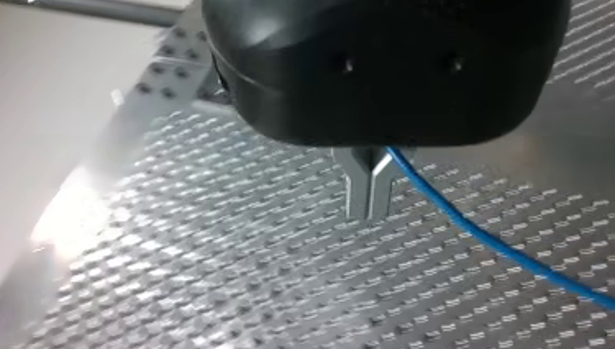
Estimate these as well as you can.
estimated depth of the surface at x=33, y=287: 42.3 cm
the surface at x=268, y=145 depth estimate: 47.9 cm
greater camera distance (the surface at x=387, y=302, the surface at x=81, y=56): The surface at x=81, y=56
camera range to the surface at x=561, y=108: 45.8 cm
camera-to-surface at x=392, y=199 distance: 42.6 cm
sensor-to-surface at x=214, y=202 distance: 44.8 cm
